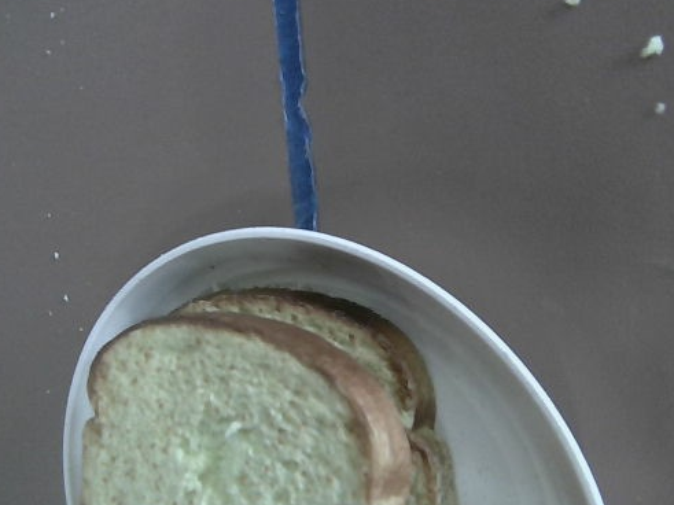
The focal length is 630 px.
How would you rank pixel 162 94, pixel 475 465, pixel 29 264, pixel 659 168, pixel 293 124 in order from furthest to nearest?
1. pixel 29 264
2. pixel 162 94
3. pixel 293 124
4. pixel 475 465
5. pixel 659 168

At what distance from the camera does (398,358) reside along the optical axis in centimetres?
17.7

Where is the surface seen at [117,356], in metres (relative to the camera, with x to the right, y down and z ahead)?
(-0.059, 0.028, 0.167)

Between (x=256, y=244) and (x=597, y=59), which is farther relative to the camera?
(x=256, y=244)

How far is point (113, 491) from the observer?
16.6 cm

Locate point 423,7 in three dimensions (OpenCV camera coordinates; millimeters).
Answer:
(25, -72, 189)

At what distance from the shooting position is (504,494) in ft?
0.61

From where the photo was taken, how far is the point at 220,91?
226 millimetres

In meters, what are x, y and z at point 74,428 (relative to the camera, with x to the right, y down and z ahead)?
(-0.102, 0.069, 0.241)

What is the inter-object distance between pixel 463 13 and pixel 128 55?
13.2 centimetres

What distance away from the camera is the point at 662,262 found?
16.5 cm

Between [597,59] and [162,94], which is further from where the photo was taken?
[162,94]

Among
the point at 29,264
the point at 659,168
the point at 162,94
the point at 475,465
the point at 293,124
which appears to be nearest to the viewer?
the point at 659,168

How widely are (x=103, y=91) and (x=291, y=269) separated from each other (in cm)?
11.8

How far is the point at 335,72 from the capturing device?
204 millimetres

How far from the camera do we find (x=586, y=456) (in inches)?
7.00

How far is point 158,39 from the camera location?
0.778ft

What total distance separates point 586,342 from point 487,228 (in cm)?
4.1

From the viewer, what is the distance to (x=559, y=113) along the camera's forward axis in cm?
17.4

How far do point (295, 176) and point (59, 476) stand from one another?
0.625ft

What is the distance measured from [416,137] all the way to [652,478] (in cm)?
11.5

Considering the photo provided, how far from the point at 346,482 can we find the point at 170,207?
0.14 m
